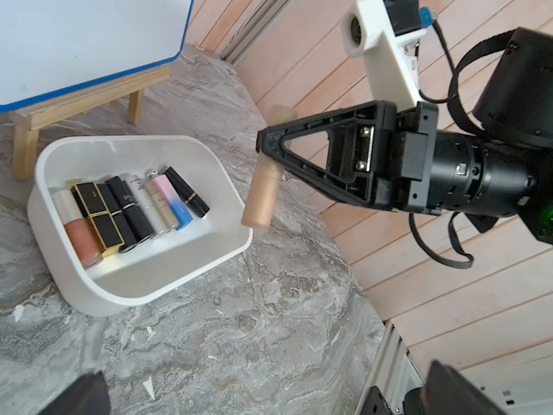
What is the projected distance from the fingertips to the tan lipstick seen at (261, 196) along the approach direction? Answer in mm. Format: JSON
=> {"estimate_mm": 139}
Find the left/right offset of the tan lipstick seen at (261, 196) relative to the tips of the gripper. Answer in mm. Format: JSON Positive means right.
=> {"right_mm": -3}
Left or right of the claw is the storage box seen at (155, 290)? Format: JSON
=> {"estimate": "left"}
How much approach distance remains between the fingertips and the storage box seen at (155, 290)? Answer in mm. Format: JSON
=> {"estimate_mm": 166}
